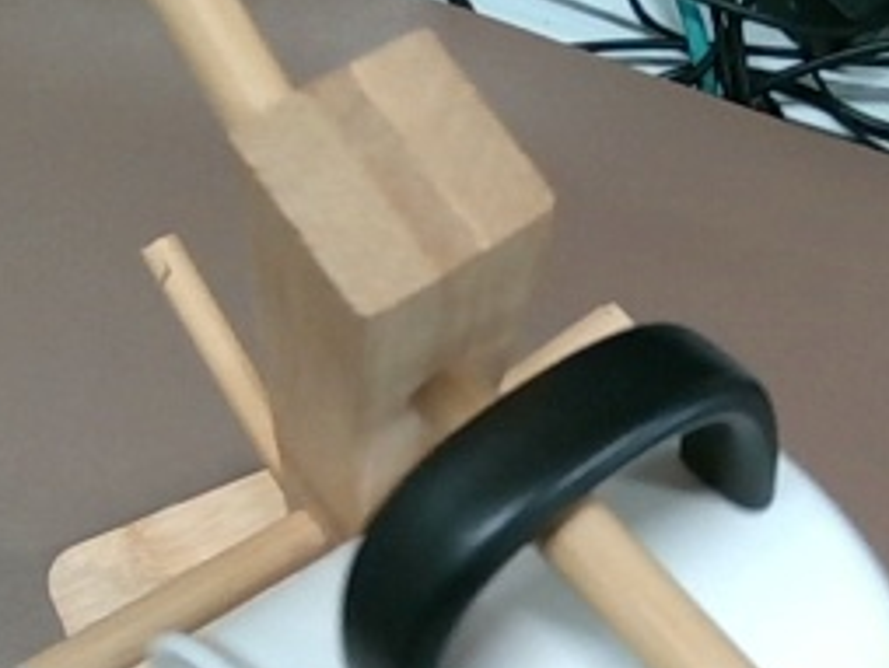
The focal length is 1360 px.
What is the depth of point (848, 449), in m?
0.520
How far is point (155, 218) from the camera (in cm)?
50.0
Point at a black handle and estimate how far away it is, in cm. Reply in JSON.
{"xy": [645, 386], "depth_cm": 15.2}
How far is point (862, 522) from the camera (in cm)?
51.3
